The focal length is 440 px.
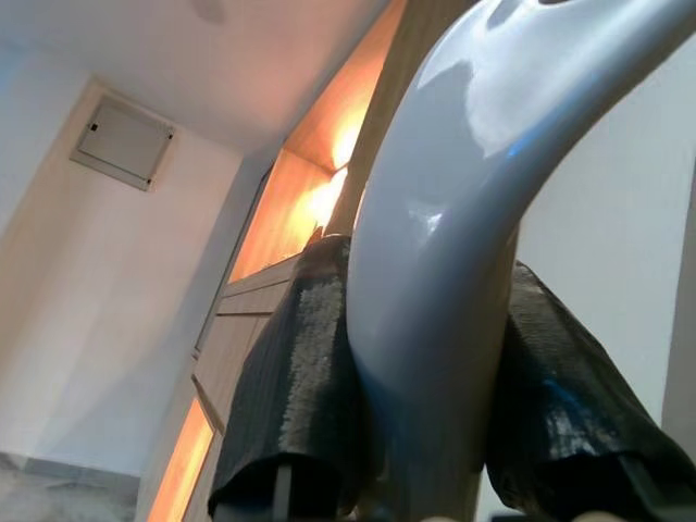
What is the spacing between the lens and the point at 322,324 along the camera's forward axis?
60mm

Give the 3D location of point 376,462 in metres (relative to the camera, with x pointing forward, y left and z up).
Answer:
(0.060, -0.004, -0.029)

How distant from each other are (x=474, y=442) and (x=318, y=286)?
0.032 meters

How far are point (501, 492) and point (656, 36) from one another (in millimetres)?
67

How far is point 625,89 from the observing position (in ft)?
0.208

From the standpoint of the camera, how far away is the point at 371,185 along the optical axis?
0.205ft

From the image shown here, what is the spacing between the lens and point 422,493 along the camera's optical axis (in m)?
0.063

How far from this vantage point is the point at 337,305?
0.063 m

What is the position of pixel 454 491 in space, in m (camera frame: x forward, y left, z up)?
(0.065, -0.016, -0.035)

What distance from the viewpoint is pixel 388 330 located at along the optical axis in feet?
0.181

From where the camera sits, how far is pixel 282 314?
0.213 ft

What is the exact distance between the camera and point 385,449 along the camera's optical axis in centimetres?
6.0

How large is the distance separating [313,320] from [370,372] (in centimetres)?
1.1

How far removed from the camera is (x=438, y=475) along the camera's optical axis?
0.063 meters

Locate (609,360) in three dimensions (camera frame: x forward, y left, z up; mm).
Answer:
(61, -37, -15)
